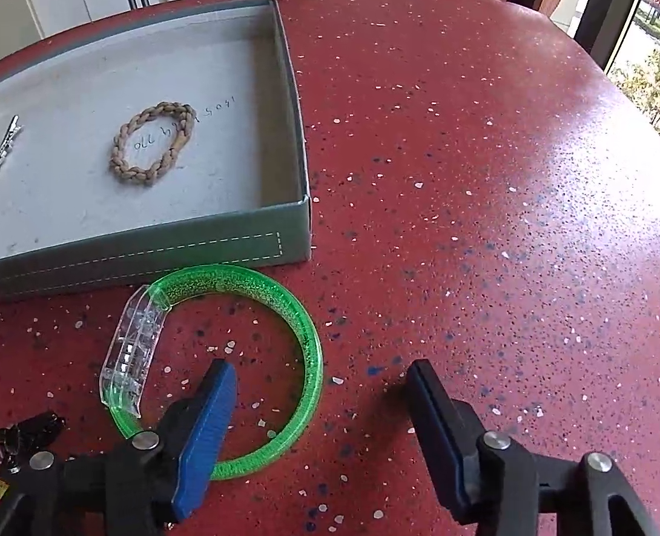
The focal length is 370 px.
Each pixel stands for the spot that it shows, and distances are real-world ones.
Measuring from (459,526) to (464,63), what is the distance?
28.3 cm

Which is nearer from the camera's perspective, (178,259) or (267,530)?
(267,530)

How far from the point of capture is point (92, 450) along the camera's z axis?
0.348 ft

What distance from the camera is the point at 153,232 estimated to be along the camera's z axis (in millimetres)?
112

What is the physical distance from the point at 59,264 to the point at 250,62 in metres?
0.18

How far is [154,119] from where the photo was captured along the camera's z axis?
0.615 feet

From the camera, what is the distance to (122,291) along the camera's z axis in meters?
0.14

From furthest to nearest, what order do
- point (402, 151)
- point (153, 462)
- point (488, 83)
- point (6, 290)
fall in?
point (488, 83), point (402, 151), point (6, 290), point (153, 462)

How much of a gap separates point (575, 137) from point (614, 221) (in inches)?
2.77

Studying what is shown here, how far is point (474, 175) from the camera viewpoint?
176 mm

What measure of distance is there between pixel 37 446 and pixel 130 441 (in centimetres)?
7.6

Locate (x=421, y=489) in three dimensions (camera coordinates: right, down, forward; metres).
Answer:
(0.031, 0.074, 0.106)

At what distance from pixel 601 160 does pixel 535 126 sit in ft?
0.17

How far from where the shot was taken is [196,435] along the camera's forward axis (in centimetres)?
7.7

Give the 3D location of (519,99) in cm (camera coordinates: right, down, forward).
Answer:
(13.3, -11.8, 21.7)

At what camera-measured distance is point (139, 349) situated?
0.12 meters

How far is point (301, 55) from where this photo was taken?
231 mm

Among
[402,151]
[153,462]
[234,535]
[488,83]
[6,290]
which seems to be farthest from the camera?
[488,83]

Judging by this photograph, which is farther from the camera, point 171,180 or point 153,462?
point 171,180

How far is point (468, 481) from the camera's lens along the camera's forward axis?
0.216ft

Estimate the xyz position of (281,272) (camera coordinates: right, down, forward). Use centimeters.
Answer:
(-1.9, 0.2, 14.5)

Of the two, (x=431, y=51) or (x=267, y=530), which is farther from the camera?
(x=431, y=51)

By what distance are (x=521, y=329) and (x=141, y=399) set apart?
14.9 centimetres
